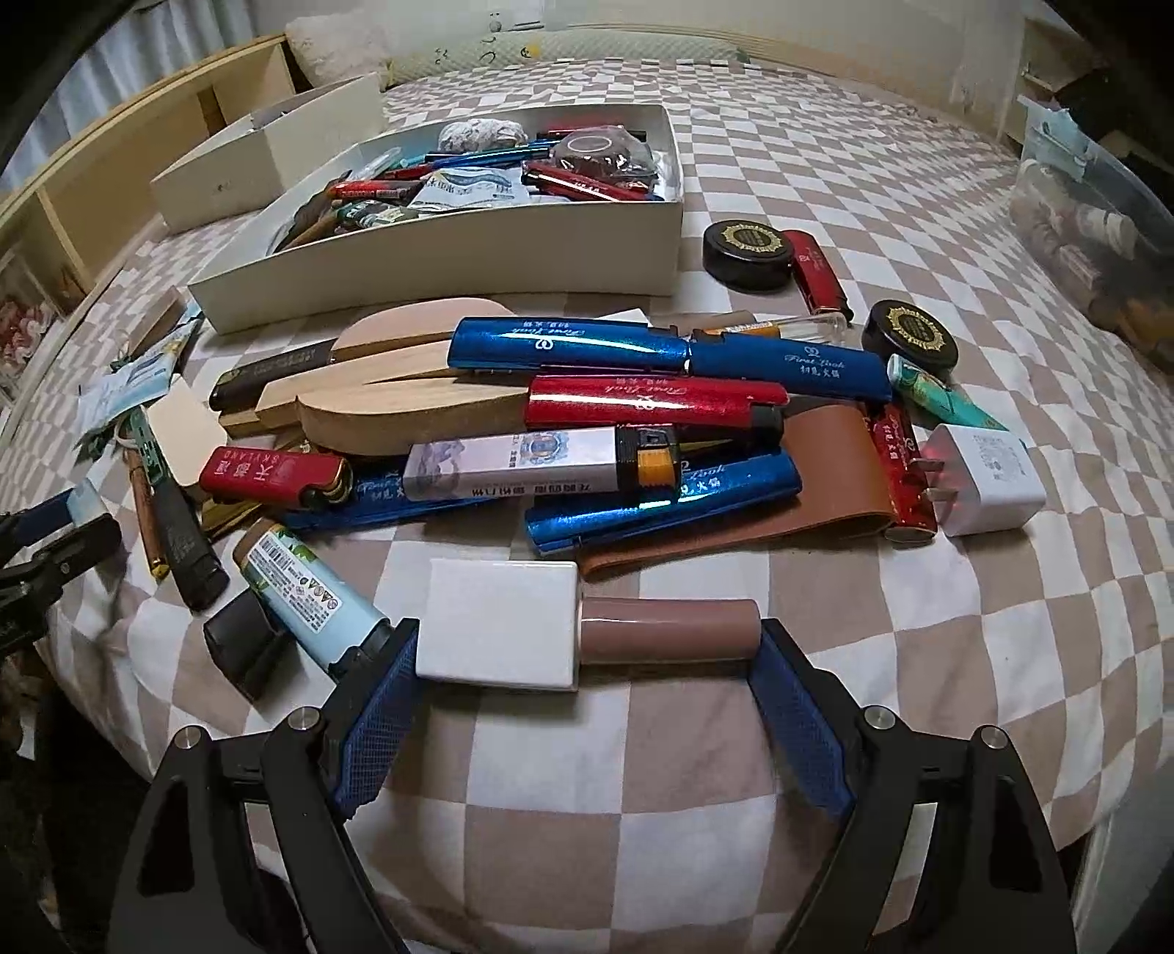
**Looking at the gripper camera image, is the brown cylinder at (617, 630) narrower than 35 mm?**
Yep.

**what move in the camera's directions, left/right, up/down and forward/back, gets the small white box at (499, 621) to where the brown cylinder at (617, 630) is? [mm] Use signs: + is left and down and forward.**
(-28, 2, 0)

